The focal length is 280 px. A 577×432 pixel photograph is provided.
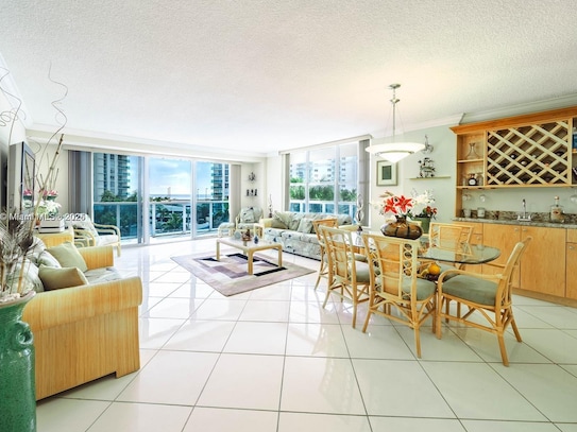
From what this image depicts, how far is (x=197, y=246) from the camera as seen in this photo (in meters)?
6.66

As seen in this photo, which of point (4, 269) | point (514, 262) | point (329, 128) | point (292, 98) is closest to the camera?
point (4, 269)

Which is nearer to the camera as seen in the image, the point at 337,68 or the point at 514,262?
the point at 514,262

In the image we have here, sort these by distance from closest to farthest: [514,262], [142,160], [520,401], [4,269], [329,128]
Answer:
1. [4,269]
2. [520,401]
3. [514,262]
4. [329,128]
5. [142,160]

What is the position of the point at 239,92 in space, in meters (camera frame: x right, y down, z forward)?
(-0.60, -1.51, 3.38)

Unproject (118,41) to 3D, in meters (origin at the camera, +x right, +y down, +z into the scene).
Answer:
(-1.41, -1.45, 2.31)

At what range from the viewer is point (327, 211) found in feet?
22.1

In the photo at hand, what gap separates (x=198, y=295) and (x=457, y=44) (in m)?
3.70

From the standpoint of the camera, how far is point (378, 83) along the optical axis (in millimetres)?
3059

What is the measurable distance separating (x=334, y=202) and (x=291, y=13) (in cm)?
488

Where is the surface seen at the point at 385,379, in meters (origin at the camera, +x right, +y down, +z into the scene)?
(0.67, 1.13, 1.90)

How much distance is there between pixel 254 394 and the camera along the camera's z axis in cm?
175

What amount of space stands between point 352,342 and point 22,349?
7.05 ft

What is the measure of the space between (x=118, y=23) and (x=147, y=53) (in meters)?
0.41

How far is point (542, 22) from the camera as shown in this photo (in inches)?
79.6

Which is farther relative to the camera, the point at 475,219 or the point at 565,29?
the point at 475,219

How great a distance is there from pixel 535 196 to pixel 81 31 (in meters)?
5.46

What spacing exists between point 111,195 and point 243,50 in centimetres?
555

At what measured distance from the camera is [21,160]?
10.8 ft

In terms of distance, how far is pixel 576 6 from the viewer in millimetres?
1863

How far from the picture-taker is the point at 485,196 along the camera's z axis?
4.25 m

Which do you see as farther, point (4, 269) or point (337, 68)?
point (337, 68)

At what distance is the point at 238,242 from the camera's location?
5.06 meters
